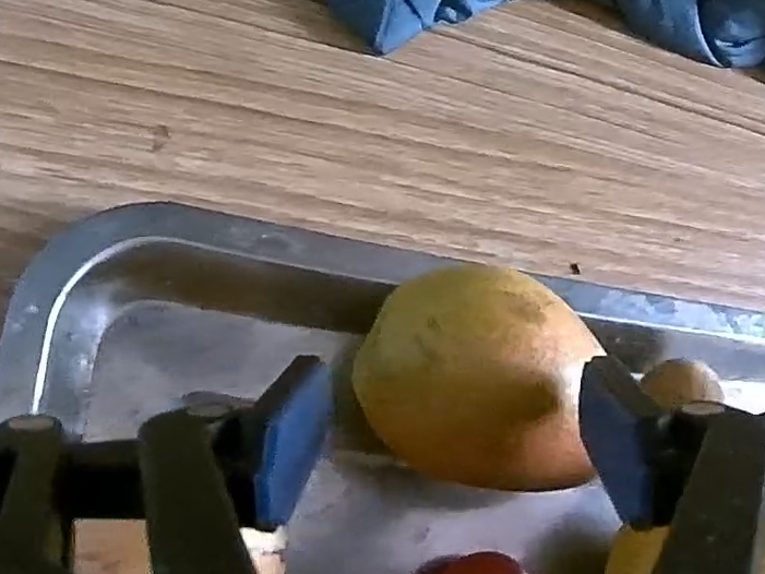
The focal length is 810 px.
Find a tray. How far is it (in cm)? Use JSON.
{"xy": [45, 350], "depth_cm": 16.0}
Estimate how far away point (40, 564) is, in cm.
6.1
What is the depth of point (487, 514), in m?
0.193
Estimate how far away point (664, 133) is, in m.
0.280
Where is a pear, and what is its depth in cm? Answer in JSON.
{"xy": [479, 383], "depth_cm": 16.5}
